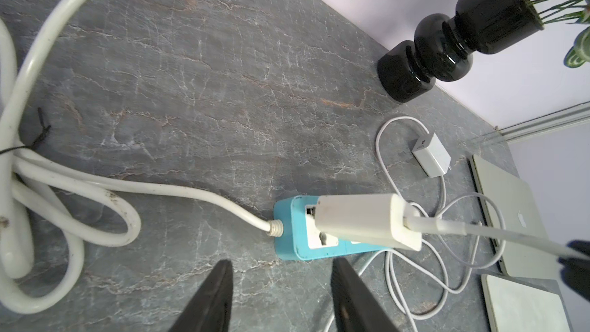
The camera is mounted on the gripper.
Question: How far off is the small white adapter at (365, 218) from the hand's fingertips? Answer in a sentence.
Answer: The separation between the fingertips and the small white adapter at (365, 218) measures 8.9 cm.

Question: Please report the left/right offset of the black pot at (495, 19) from the gripper. Answer in a sentence.
Answer: Compared with the fingertips, the black pot sits off to the side by 26.9 cm right.

Question: In which direction and by how much should the end effector translate sideways to align with the blue power strip? Answer in a sentence.
Answer: The lateral shift required before the jaws line up with the blue power strip is 1.1 cm right.

Question: How much reach is still needed along the approach axis to get level with the black pot? Answer in a sentence.
Answer: Depth-wise, along the approach, the black pot lies in front of the fingers by 25.1 cm.

